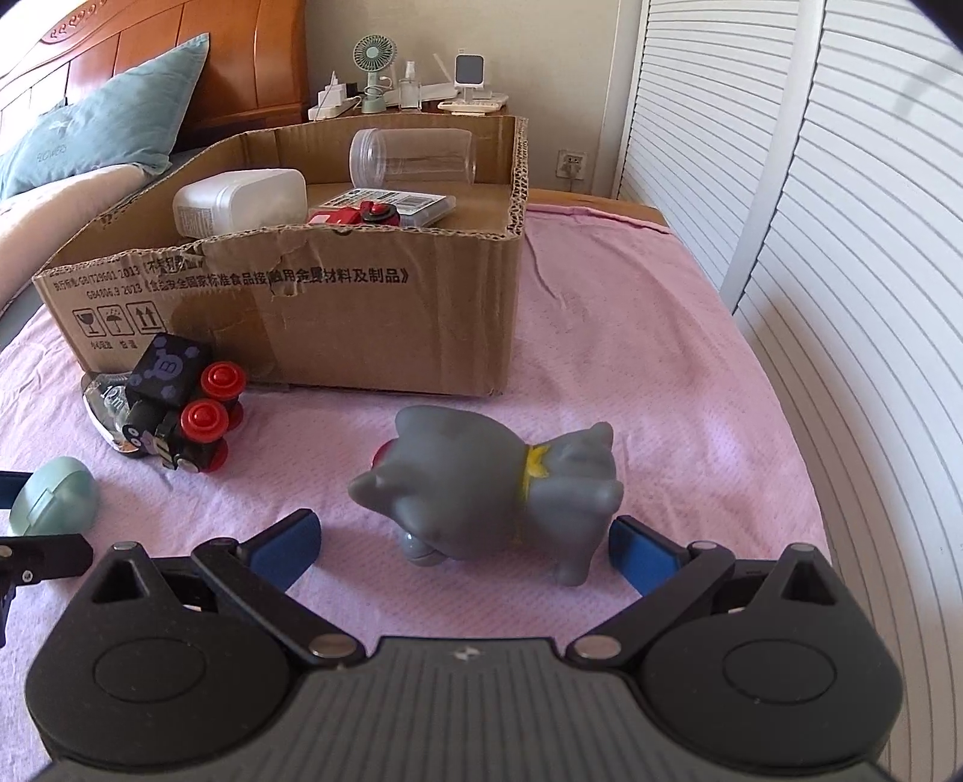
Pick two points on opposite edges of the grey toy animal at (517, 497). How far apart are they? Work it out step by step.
Actual span ≈ 7.2 cm
Endpoints: (352, 481), (619, 507)
Span in pixels = √((619 − 352)² + (507 − 481)²) = 268 px
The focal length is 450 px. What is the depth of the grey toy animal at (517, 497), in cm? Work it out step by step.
Depth = focal length × actual span / span in pixels = 450 × 7.2 / 268 = 12.1 cm
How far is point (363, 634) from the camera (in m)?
0.126
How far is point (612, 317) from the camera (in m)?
0.237
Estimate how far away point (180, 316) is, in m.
0.162
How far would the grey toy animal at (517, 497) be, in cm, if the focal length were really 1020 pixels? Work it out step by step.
Depth = focal length × actual span / span in pixels = 1020 × 7.2 / 268 = 27.4 cm
